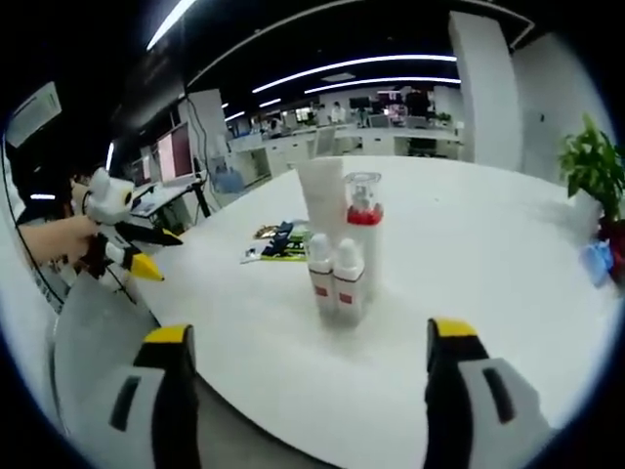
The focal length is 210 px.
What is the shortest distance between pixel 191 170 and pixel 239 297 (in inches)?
22.78

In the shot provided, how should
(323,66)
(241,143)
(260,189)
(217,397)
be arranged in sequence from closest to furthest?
(217,397)
(260,189)
(241,143)
(323,66)

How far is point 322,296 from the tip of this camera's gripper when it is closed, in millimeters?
109

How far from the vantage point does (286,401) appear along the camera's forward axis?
16.1 cm

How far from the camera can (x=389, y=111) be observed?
394.9cm

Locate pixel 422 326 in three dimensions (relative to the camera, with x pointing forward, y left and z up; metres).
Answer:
(0.207, -0.138, -0.116)

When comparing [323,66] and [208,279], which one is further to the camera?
[323,66]

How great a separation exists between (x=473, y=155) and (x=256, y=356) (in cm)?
284.0

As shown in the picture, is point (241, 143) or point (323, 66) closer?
point (241, 143)

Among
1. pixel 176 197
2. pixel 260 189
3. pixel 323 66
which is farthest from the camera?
pixel 323 66

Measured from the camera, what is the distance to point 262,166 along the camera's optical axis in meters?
3.877

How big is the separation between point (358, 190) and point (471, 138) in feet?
8.996

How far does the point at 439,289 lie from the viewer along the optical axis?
9.68 inches

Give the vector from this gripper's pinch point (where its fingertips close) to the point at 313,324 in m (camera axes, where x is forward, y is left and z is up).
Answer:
(0.121, 0.007, -0.064)

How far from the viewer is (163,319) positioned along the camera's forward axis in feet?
0.911

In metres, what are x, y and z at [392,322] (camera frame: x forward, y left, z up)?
(0.225, -0.102, -0.112)

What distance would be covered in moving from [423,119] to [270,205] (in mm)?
3535

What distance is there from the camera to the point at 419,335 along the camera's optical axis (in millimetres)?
198

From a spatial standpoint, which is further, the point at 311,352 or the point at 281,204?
the point at 281,204

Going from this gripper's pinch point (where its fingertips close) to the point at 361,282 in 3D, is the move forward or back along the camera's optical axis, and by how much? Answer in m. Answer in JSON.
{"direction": "forward", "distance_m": 0.080}

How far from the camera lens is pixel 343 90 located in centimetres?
468.4

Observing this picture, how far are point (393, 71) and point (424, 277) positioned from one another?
614.8 centimetres

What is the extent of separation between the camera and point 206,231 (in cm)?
57.3

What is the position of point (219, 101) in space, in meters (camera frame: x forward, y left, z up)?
(3.845, 2.208, 3.205)

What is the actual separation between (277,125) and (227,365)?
5.325m

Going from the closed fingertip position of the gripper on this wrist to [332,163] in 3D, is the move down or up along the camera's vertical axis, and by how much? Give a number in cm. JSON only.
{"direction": "up", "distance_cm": 13.0}

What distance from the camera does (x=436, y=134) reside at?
2042 millimetres
